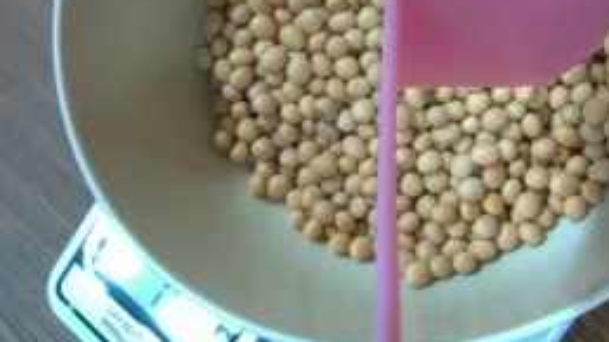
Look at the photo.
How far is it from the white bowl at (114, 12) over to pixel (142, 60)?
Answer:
1.5 centimetres
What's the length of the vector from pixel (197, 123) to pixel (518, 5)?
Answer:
13.2 centimetres
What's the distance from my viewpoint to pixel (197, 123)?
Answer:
22.2 centimetres
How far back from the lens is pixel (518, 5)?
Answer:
10.5 centimetres
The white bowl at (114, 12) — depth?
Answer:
20.4 centimetres
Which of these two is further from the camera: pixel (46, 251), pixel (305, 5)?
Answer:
pixel (46, 251)
